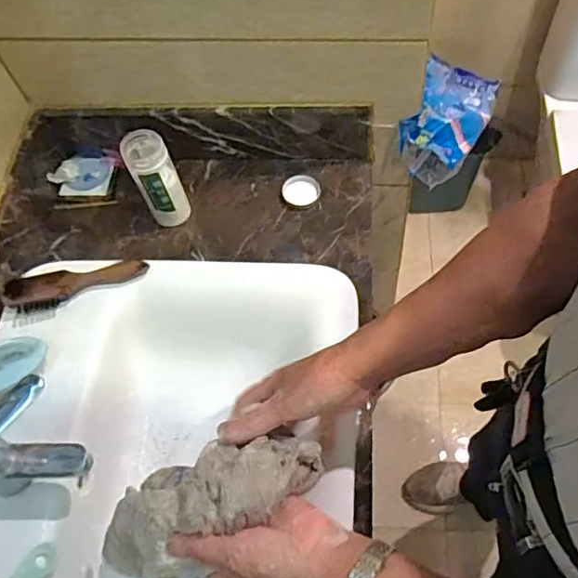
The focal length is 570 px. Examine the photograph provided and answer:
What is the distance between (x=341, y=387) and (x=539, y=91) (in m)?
1.236

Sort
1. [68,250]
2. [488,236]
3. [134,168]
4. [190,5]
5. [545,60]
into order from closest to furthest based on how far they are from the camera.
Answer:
[488,236]
[190,5]
[134,168]
[68,250]
[545,60]

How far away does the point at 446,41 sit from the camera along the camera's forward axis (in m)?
1.318

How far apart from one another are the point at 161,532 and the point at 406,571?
0.198 metres

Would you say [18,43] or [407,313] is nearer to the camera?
[407,313]

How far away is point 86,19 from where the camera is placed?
761 mm

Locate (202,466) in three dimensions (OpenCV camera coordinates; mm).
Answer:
(-70, 147, 475)

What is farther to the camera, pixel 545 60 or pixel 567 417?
pixel 545 60

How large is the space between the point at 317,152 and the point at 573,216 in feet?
1.790

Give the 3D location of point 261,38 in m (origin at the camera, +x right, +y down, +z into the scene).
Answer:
(-0.033, -0.330, 0.767)

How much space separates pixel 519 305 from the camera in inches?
17.56

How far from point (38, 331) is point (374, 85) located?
550 millimetres

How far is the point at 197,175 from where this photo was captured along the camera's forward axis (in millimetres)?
934

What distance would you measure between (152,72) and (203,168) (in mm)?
166

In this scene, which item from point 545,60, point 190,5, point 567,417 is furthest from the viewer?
point 545,60

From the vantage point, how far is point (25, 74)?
843 millimetres

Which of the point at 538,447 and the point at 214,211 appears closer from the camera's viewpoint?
the point at 538,447

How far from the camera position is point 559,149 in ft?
4.145

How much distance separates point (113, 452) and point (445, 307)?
1.576 feet

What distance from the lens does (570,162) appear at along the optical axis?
1255mm

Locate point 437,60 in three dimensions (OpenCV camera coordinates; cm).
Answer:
(25.0, -38.0, 93.8)

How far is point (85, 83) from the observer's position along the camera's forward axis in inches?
33.31

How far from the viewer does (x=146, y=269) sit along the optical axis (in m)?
0.730
